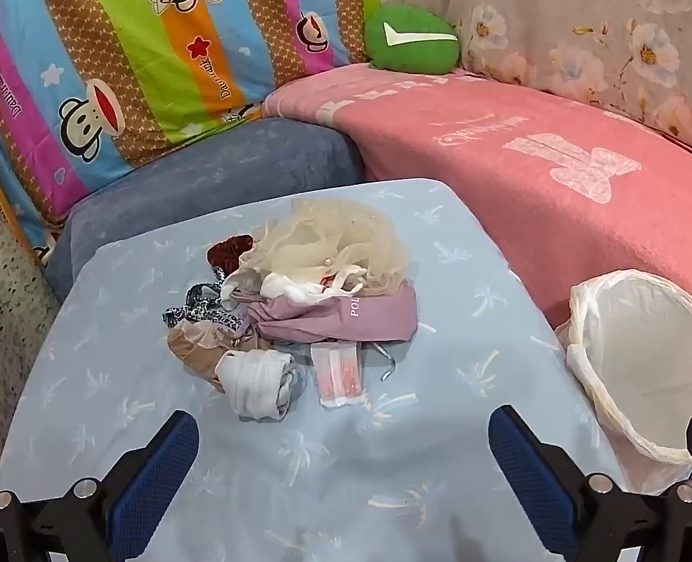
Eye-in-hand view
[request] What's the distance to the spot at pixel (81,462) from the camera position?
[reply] 25.3 centimeters.
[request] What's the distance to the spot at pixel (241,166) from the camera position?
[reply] 76.3 centimeters.
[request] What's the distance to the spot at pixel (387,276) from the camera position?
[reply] 32.2 centimeters.
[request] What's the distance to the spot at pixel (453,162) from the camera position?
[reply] 56.8 centimeters.
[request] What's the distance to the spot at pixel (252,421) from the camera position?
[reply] 28.4 centimeters.
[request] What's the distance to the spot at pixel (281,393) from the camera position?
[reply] 27.4 centimeters.
